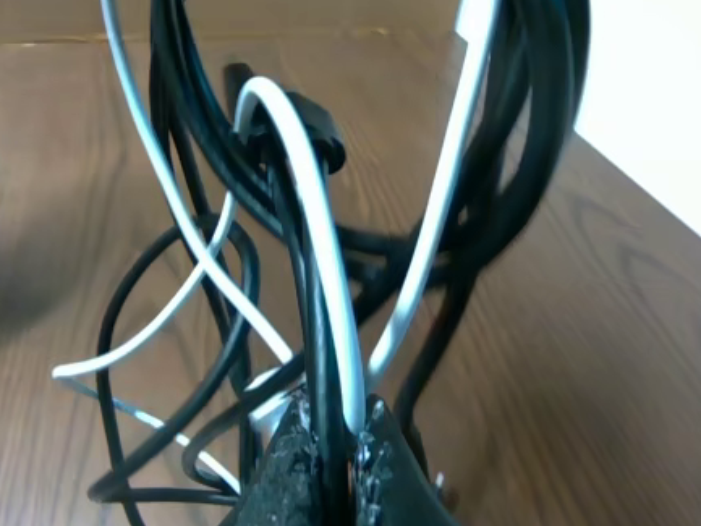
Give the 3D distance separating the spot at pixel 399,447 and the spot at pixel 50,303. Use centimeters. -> The distance is about 42.8 cm.
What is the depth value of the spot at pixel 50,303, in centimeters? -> The spot at pixel 50,303 sits about 42.0 cm away.
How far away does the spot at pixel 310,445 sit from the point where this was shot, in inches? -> 3.1 in or so.
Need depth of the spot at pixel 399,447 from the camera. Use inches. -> That's 3.0 in.
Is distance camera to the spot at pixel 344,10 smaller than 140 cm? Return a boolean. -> True
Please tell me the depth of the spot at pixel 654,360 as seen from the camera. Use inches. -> I'd say 17.4 in.
